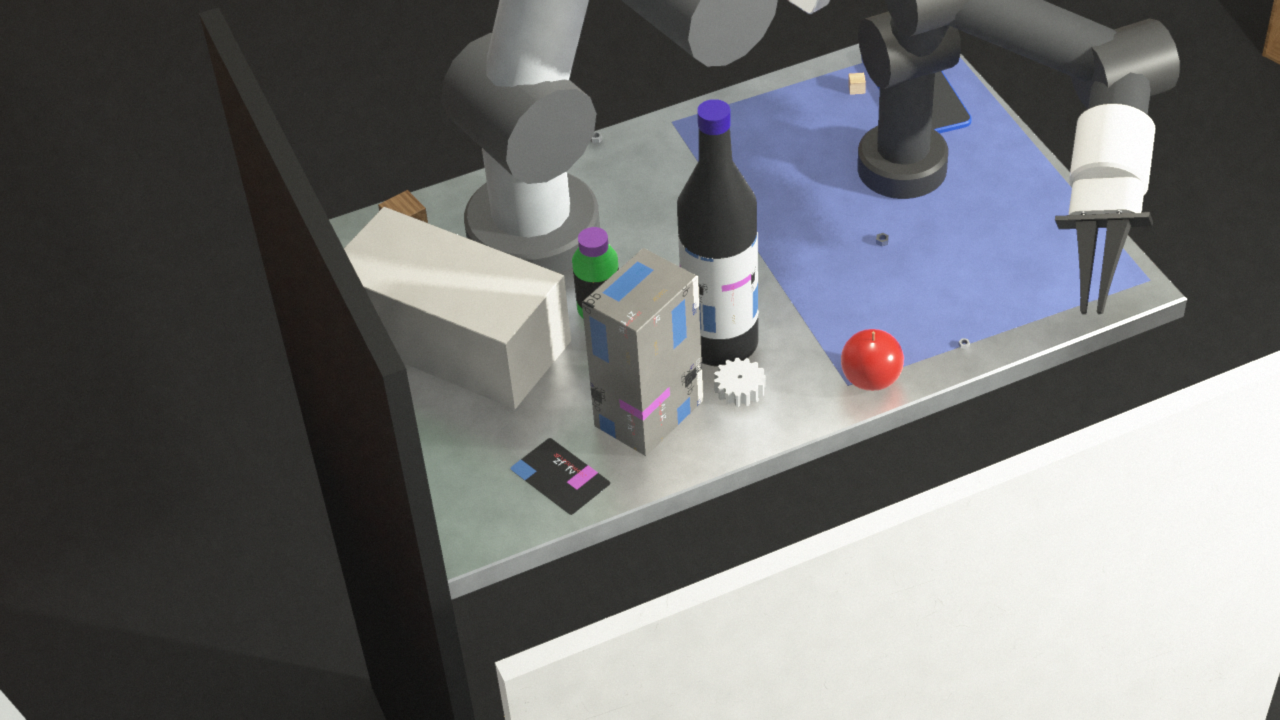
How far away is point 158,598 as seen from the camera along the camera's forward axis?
2.977 metres

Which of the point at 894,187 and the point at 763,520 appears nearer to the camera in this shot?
the point at 894,187

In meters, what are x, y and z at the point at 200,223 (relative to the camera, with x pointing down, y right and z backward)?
(-0.234, -0.753, -3.524)

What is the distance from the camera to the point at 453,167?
3.590m

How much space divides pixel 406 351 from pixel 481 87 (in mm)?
274

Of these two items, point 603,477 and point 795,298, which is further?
point 795,298

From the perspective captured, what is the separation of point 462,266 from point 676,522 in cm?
106.4

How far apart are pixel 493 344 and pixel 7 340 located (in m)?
1.641

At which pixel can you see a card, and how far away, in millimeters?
[560,476], 1970 millimeters

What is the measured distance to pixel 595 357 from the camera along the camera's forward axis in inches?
76.02

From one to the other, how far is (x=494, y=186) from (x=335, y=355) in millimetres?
298

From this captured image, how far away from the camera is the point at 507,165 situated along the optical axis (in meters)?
2.032

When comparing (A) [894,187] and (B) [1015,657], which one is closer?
(B) [1015,657]

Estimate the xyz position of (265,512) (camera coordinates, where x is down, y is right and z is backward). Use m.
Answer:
(0.228, -0.560, -3.077)

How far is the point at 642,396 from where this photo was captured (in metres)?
1.921

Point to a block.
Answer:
(856,83)

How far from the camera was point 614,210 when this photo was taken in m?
2.225

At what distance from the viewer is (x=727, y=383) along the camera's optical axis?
202.1cm

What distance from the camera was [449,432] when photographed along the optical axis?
6.618 feet
